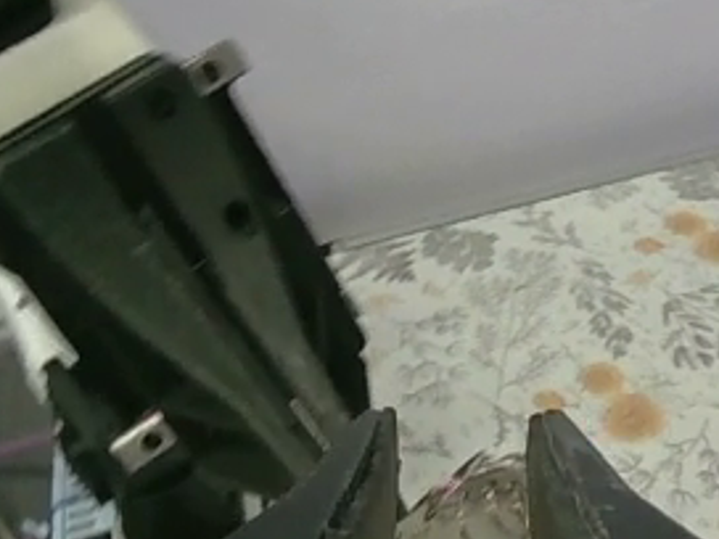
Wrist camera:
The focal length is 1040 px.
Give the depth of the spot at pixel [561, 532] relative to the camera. ~0.101 metres
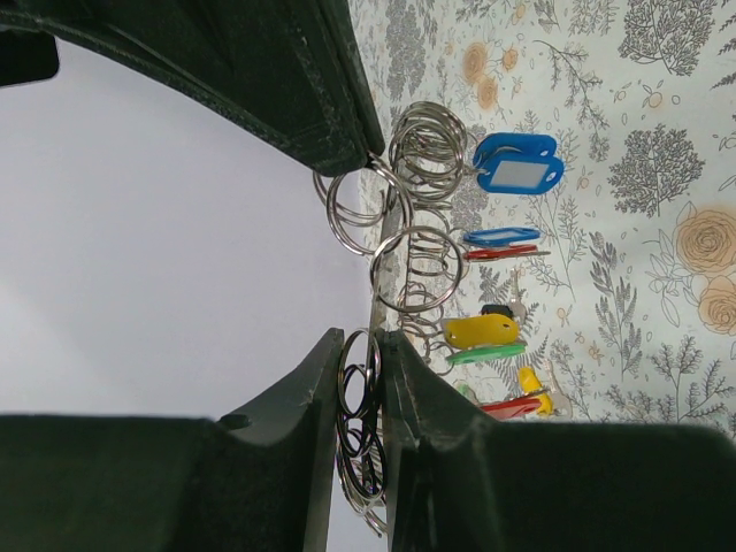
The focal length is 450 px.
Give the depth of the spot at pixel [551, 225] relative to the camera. ~0.375 metres
